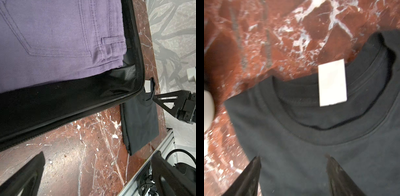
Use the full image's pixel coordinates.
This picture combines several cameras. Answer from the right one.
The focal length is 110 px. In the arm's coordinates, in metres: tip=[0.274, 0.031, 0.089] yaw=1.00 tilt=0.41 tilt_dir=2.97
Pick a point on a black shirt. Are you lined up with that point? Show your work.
Black shirt: pixel (325, 151)
Going straight down, the gripper lands at: (297, 133)
Offset right in the picture ~ 0.038 m
Offset up in the picture ~ -0.022 m
Picture right, in the arm's axes = (cos(yaw), sin(yaw)) = (cos(1.00), sin(1.00)) = (0.540, 0.841)
Picture up, in the arm's axes = (-sin(yaw), cos(yaw)) = (-0.841, 0.540)
Move = offset right * picture right + offset up * picture up = 0.038 * (0.540, 0.841) + (-0.022) * (-0.841, 0.540) = (0.039, 0.020) m
Goal = tip + move = (0.274, 0.031) + (0.039, 0.020) = (0.313, 0.051) m
Length of the move = sqrt(0.039**2 + 0.020**2) = 0.044 m
Lined up (within 0.02 m)? 0.044 >= 0.02, so no
